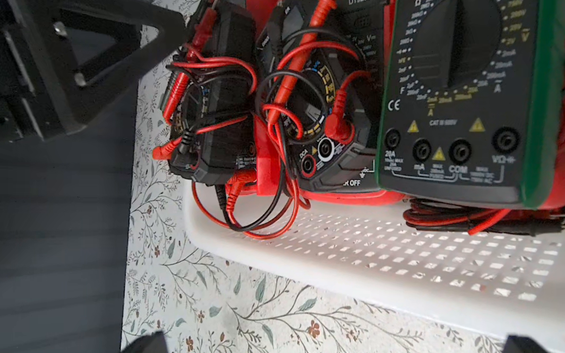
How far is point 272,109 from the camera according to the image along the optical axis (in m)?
0.217

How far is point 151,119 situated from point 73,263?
0.896ft

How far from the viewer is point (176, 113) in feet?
0.999

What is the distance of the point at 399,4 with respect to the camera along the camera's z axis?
184 millimetres

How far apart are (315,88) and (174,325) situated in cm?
48.1

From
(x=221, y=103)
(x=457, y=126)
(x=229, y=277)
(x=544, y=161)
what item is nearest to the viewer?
(x=544, y=161)

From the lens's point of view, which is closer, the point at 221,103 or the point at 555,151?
the point at 555,151

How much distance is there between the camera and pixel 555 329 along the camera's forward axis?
0.426 ft

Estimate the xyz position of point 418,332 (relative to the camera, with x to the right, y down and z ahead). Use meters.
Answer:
(0.112, 0.117, 0.285)

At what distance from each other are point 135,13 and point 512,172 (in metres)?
0.210

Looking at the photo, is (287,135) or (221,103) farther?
(221,103)

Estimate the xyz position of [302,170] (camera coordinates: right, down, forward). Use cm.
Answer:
(1.4, -0.4, 22.4)

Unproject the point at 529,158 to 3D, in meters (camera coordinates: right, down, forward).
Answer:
(0.095, -0.006, 0.124)

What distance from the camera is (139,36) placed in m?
0.256

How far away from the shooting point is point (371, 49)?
0.751 feet

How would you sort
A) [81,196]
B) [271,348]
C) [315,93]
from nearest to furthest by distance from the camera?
1. [315,93]
2. [271,348]
3. [81,196]

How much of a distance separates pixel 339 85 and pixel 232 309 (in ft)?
1.163

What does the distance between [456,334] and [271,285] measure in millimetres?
218

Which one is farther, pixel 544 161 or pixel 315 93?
pixel 315 93

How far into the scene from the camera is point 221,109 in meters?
0.275

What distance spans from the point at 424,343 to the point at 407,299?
12.6cm

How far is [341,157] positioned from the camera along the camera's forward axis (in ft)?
0.664

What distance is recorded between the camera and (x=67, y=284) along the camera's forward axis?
704mm
